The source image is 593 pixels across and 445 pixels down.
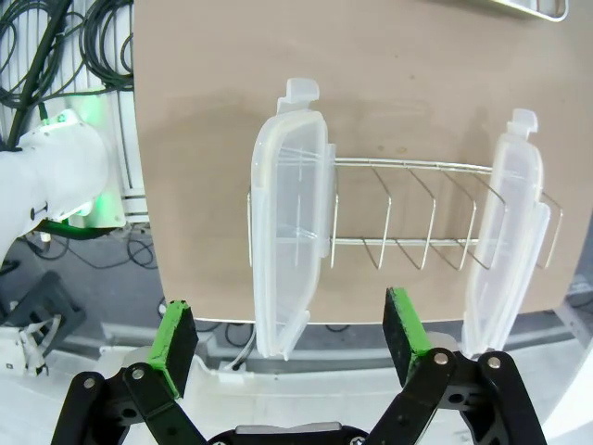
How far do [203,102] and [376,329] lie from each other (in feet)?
4.885

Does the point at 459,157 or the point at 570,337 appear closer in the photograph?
the point at 459,157

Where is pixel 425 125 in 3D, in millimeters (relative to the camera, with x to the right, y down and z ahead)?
(132, -108, 326)

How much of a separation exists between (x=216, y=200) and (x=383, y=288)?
22.3 centimetres

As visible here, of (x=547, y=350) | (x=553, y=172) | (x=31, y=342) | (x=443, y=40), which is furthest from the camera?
(x=547, y=350)

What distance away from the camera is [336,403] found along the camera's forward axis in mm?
1446

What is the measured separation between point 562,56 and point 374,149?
28.0 centimetres

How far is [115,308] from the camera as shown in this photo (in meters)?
1.621

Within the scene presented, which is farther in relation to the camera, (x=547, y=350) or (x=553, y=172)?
(x=547, y=350)

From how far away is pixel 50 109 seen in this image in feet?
1.453

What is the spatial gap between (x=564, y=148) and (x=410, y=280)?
26.6cm

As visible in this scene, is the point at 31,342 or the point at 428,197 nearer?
the point at 428,197

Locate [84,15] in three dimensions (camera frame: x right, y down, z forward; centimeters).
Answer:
(-35.4, -35.0, 39.1)

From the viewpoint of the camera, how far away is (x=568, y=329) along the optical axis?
1556 millimetres

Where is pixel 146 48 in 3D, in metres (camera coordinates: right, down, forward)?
(-0.166, -0.194, 0.301)

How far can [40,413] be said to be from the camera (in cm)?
120.1

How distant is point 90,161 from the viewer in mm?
447

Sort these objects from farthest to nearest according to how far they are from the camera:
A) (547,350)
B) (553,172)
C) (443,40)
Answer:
(547,350) → (553,172) → (443,40)

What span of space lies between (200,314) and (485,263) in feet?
1.150

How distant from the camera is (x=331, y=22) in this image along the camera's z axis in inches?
11.47

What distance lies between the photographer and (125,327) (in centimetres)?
166.7

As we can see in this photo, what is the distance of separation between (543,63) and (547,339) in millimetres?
2057

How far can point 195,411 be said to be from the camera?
4.494ft
